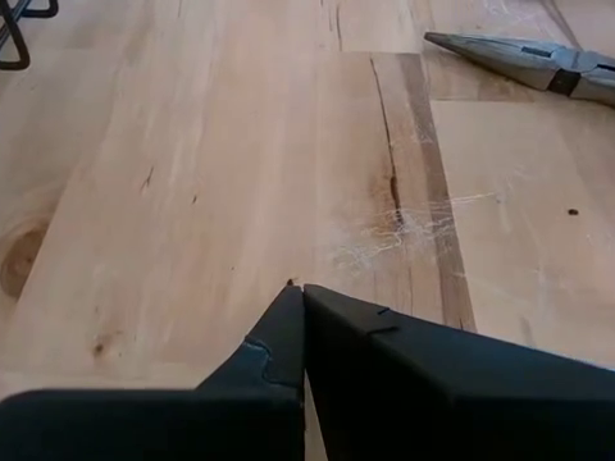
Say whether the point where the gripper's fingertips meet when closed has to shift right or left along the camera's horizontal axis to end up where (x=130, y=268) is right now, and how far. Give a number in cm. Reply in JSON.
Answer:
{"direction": "left", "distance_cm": 5.1}

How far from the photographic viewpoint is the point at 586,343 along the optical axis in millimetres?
111

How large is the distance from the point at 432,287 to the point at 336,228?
32 mm

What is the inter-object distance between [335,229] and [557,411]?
0.091 metres

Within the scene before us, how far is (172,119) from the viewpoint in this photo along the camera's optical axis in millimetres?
147

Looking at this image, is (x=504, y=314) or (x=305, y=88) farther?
(x=305, y=88)

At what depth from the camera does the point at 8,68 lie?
0.155 metres

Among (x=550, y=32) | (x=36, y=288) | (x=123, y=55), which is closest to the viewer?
(x=36, y=288)

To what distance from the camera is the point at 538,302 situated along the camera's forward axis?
11.7 centimetres

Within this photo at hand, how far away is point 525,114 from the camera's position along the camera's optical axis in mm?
156

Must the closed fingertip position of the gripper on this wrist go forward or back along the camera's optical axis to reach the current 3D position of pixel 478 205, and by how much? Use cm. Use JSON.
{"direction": "forward", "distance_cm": 2.4}

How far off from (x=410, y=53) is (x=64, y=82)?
0.455 ft

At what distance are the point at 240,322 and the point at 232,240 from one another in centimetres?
2.5

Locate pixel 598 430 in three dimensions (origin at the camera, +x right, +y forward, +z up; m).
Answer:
(0.025, 0.037, -0.017)

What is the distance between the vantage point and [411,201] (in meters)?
0.133

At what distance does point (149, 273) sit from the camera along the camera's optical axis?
114 millimetres

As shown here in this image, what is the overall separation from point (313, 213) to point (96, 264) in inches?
2.58

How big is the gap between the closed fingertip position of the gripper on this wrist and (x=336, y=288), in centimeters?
1.0

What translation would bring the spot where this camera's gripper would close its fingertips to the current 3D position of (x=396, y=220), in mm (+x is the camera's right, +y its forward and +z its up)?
(26, 19, 23)

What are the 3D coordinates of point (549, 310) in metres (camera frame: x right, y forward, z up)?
(0.064, 0.116, -0.021)

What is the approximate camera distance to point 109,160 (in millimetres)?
135

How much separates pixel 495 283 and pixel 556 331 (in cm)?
1.8

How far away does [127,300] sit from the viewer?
0.110 meters

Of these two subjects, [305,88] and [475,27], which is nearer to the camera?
[305,88]

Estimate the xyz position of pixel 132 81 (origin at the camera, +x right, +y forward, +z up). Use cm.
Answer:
(-6.8, 15.6, 5.8)

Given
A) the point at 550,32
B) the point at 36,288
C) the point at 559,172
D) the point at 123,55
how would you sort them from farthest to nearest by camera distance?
the point at 550,32 > the point at 123,55 > the point at 559,172 > the point at 36,288

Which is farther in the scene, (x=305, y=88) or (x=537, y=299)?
(x=305, y=88)
